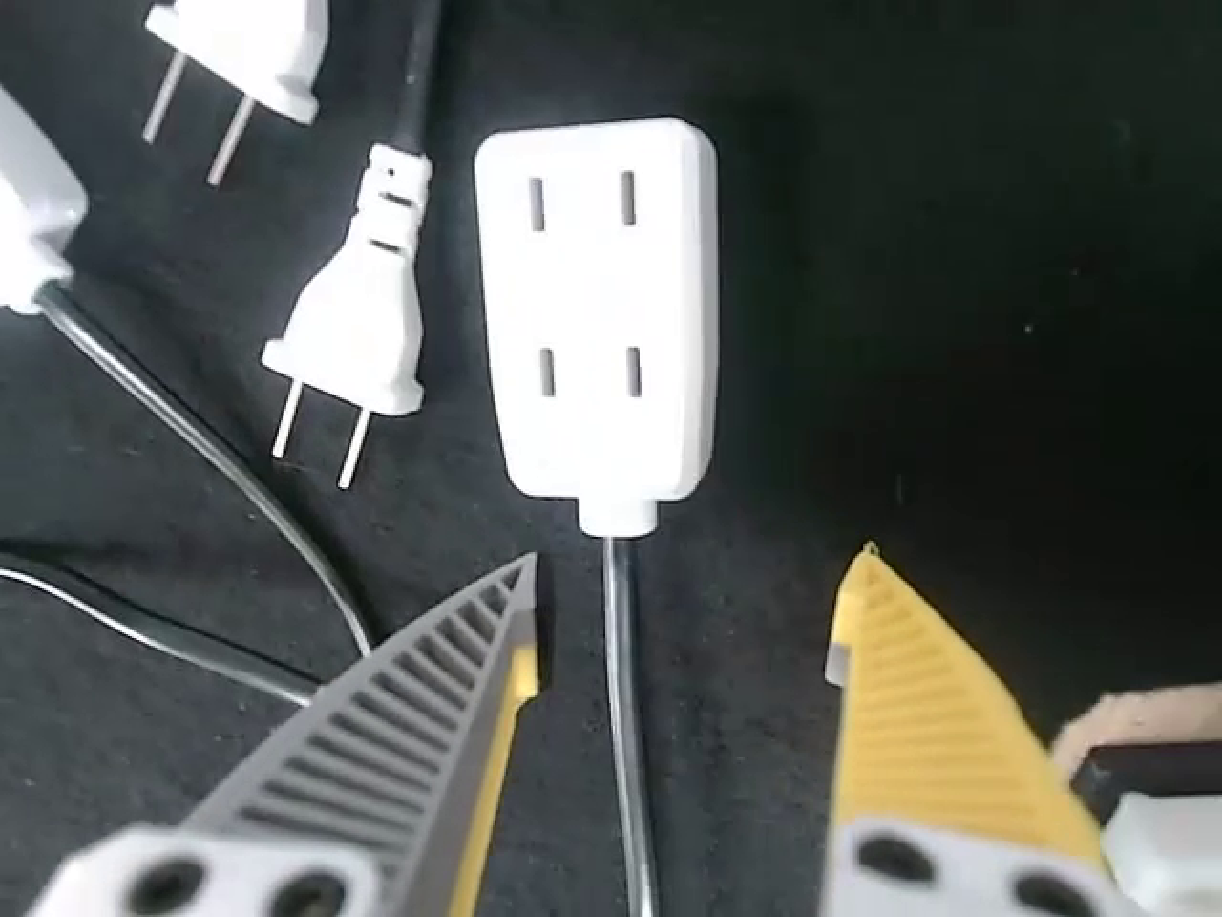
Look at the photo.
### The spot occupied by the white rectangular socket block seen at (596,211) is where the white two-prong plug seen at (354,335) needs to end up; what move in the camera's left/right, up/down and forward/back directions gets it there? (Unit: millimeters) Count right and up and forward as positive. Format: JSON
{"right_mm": 40, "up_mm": 14, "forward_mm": -26}

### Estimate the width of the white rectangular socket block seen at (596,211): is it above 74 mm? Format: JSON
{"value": false}

